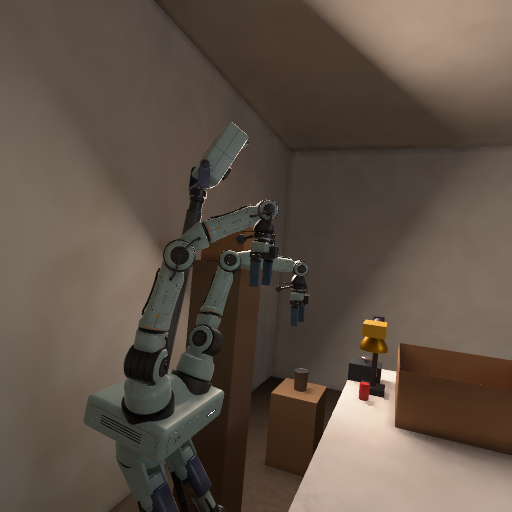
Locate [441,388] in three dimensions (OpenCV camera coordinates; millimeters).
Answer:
(673, 481, 1309)

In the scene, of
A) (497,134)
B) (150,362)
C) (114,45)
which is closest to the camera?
(150,362)

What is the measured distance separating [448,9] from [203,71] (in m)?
1.377

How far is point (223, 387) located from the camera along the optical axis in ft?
5.314

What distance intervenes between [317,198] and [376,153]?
0.762 meters

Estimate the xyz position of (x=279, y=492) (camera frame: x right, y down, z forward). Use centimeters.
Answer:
(13.5, 136.1, 207.6)

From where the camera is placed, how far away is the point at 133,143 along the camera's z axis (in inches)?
69.44

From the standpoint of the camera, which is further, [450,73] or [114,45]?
[450,73]

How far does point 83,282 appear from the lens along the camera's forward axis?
5.084ft

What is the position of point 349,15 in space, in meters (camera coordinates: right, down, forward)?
(0.467, -1.201, 1.802)

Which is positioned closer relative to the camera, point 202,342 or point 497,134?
point 202,342

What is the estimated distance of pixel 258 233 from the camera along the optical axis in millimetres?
1096

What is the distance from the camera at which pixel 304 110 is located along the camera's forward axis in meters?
2.980

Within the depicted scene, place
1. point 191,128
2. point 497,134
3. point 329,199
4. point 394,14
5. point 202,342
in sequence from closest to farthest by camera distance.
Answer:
point 202,342 → point 394,14 → point 191,128 → point 497,134 → point 329,199

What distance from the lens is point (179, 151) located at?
6.971ft

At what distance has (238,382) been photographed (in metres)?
1.684

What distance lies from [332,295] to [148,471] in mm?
2994

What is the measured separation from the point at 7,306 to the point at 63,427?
23.84 inches

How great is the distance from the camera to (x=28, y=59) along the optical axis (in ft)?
4.108

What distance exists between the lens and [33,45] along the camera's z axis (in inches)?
49.78

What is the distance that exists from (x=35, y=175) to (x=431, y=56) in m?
2.151

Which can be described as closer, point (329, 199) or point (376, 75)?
point (376, 75)

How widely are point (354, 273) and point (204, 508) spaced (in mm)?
2950
